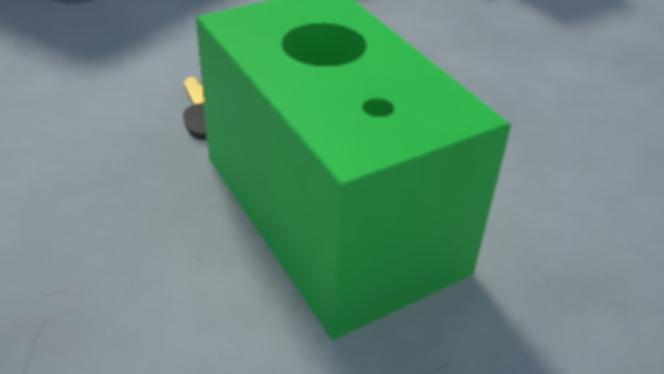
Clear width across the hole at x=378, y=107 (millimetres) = 8
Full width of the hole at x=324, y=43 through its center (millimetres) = 25
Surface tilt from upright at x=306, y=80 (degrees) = 90
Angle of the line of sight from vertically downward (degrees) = 48
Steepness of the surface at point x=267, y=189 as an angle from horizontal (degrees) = 90
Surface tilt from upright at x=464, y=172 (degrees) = 0
